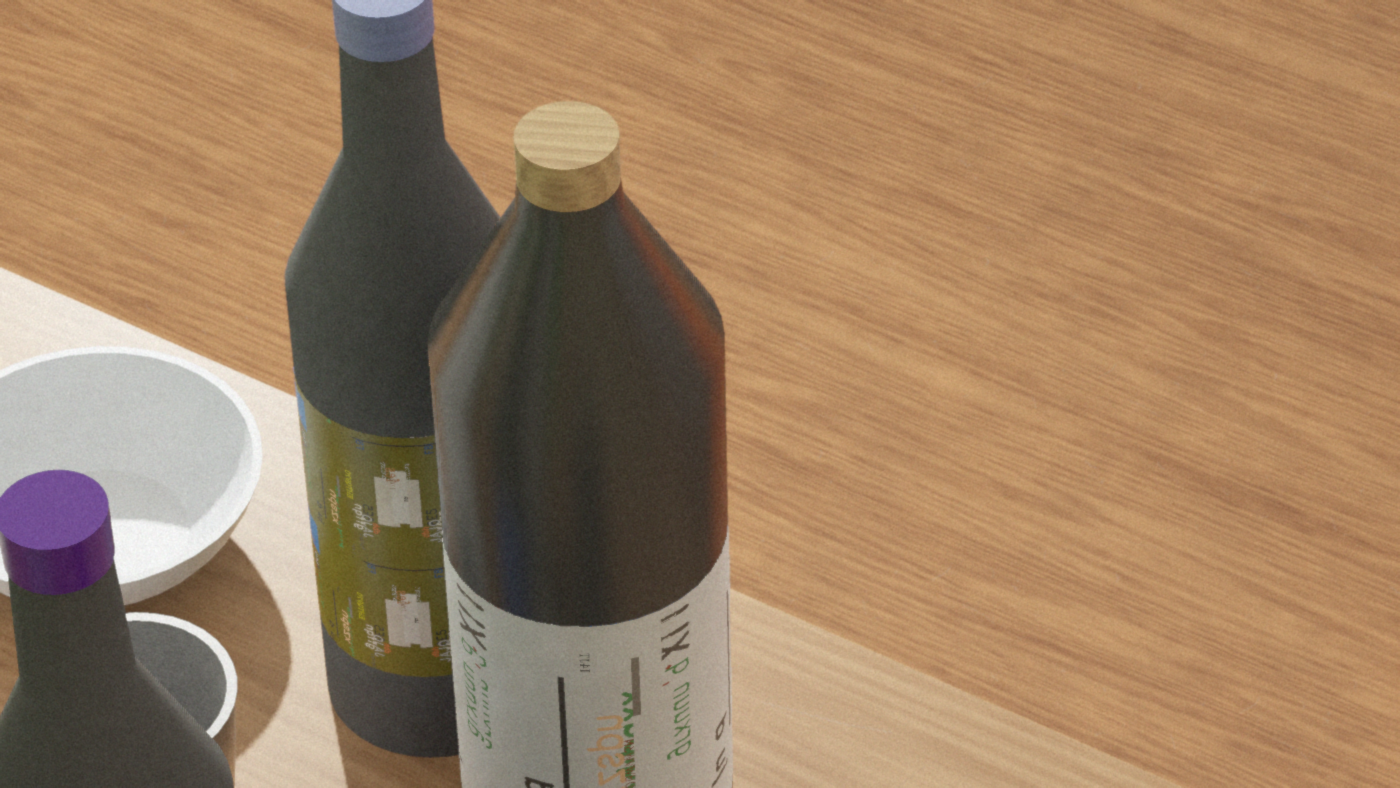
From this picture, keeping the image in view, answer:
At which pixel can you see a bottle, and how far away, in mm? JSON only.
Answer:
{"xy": [583, 485], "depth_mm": 1338}

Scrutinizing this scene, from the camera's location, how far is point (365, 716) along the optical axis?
154.6cm

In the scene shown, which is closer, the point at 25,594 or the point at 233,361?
the point at 25,594

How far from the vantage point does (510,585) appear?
1.374 metres

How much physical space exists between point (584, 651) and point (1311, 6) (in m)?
1.861

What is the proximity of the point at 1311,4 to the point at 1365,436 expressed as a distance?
428 millimetres

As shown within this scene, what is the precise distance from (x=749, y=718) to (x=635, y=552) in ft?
0.695

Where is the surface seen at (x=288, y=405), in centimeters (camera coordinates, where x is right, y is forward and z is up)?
(-15.0, 167.6, -0.4)

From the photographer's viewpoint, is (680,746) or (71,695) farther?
(680,746)

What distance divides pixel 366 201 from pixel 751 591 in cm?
137.1

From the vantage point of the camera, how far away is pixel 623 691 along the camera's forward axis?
1400 millimetres

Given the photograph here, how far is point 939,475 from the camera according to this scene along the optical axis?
111.38 inches

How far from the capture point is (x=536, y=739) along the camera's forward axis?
141.7 cm

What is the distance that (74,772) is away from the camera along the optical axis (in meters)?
1.249

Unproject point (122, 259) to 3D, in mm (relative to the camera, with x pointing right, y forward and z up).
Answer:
(-376, 2988, 88)

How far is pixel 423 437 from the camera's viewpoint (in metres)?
1.447

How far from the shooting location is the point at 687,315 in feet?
4.389

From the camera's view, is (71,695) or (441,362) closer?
(71,695)
